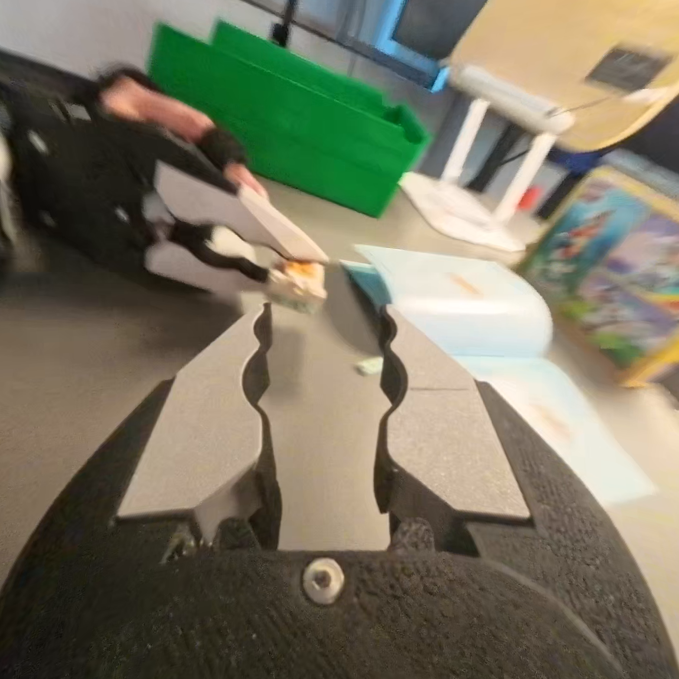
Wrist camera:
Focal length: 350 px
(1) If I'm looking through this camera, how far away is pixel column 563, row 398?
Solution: 0.302 m
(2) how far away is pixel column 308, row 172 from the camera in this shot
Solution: 0.404 m
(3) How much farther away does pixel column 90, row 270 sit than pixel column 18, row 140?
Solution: 0.059 m
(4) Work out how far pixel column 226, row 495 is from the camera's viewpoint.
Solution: 0.066 m
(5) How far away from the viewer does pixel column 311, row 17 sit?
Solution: 2.195 m
